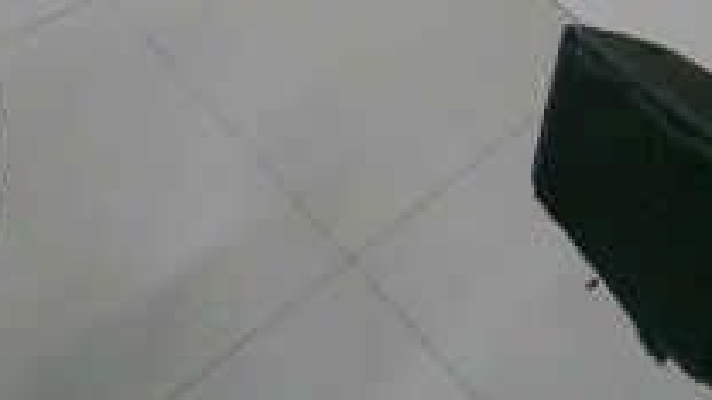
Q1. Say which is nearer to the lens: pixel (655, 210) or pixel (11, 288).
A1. pixel (655, 210)

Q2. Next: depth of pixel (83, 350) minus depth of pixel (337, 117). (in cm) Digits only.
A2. -4.4

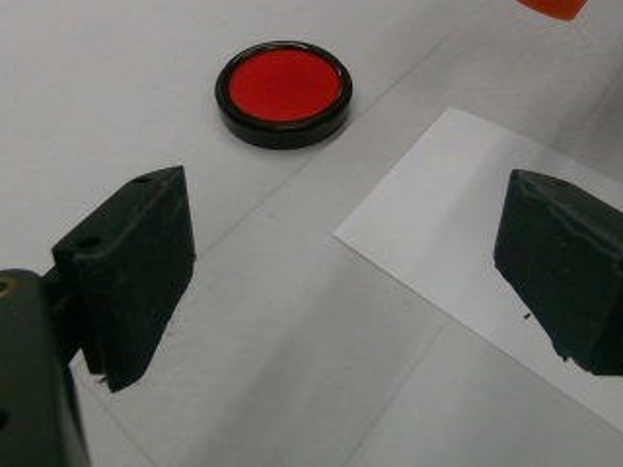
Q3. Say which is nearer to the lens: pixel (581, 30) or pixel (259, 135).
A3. pixel (259, 135)

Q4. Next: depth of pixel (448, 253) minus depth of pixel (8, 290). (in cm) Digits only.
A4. 11.2

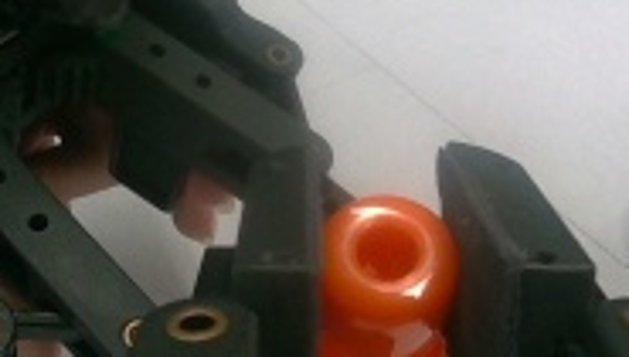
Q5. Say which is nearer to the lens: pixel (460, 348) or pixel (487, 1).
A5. pixel (460, 348)

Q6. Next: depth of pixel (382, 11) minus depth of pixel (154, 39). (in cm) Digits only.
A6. 18.2

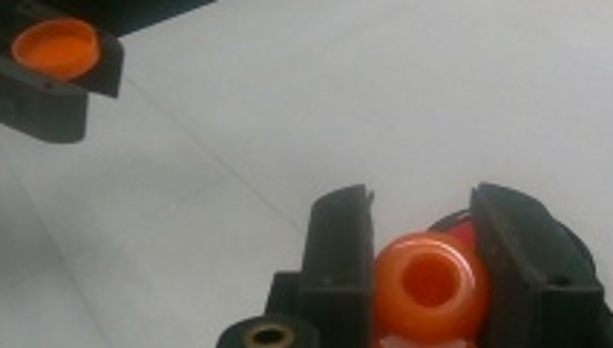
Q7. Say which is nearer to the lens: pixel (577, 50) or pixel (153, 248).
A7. pixel (153, 248)

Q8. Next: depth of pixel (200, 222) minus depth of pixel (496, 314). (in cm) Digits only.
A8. 22.1

